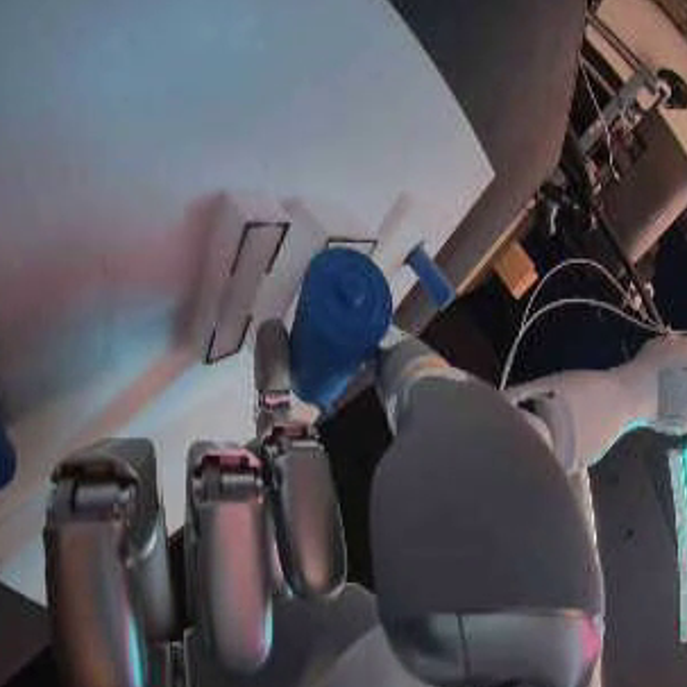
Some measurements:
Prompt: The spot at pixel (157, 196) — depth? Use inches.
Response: 2.8 in

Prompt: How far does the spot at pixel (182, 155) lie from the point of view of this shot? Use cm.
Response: 7.0 cm

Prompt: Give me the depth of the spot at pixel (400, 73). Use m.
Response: 0.107 m

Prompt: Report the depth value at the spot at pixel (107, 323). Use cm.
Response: 8.1 cm

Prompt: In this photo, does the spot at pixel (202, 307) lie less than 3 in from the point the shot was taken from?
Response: no

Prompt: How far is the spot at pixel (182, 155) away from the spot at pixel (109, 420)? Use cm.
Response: 9.4 cm

